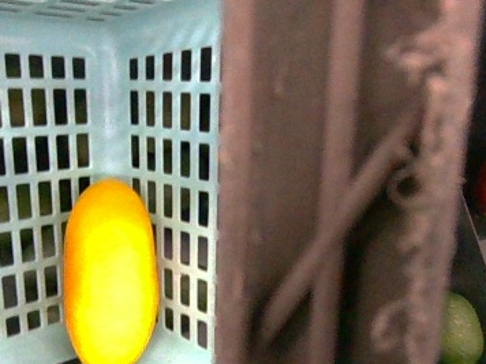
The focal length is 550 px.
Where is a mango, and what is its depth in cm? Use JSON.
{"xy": [109, 277], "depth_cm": 29.3}
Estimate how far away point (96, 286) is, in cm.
29.0
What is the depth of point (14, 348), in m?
0.324
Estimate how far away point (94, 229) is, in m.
0.296
